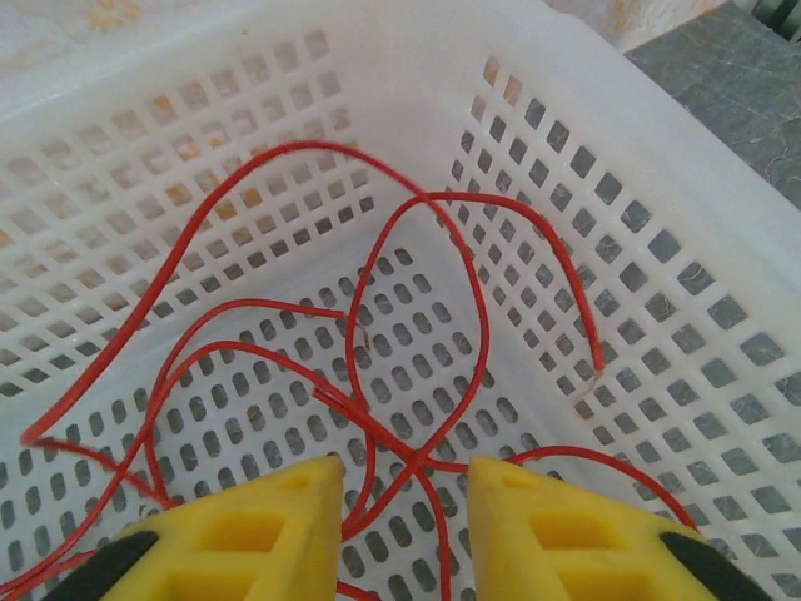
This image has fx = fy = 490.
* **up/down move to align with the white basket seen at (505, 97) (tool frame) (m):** up by 0.062
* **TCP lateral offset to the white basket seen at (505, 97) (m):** right by 0.029
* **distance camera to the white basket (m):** 0.145
